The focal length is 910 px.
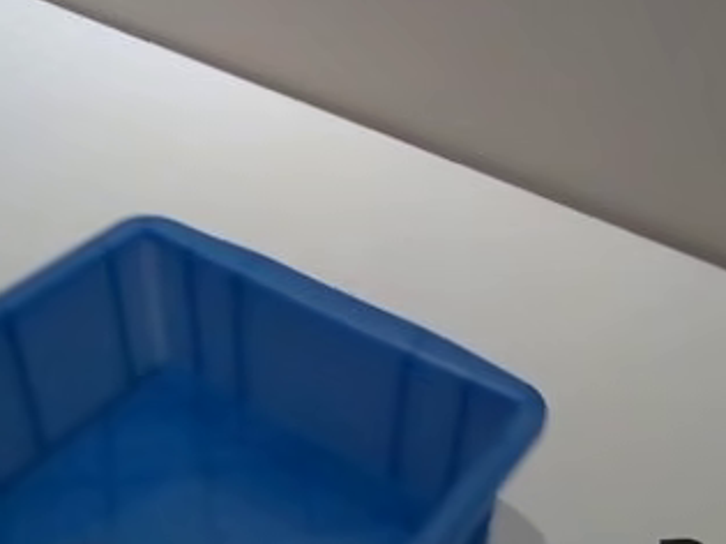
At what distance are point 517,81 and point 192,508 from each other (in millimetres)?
289

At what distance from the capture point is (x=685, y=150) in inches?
17.78

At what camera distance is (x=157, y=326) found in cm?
35.7

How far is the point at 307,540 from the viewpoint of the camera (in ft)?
1.02

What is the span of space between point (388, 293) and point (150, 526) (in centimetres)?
16.2

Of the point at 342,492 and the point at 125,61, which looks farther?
the point at 125,61

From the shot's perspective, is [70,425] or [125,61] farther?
[125,61]

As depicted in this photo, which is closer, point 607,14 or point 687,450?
point 687,450

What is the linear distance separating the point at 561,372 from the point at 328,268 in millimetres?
123

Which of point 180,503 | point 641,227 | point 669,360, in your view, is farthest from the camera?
point 641,227

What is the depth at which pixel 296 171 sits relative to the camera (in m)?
0.50

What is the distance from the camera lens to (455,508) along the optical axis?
0.796 feet

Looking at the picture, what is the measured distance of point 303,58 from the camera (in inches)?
22.07

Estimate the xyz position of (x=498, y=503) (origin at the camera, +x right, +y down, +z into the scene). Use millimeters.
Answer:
(51, 86, 329)

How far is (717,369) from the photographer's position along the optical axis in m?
0.39

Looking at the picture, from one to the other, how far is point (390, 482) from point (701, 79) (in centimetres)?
25.1

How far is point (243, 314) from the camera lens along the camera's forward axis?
32.9 cm

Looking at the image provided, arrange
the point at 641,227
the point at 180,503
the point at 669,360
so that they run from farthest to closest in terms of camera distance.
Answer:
the point at 641,227 → the point at 669,360 → the point at 180,503

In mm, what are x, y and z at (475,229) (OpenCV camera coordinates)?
(58, -21, 464)

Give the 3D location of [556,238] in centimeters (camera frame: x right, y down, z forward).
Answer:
(10.0, -1.7, 46.1)

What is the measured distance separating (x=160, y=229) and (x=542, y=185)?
248mm

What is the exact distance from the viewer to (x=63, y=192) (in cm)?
47.7

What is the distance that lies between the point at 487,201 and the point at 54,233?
0.22m
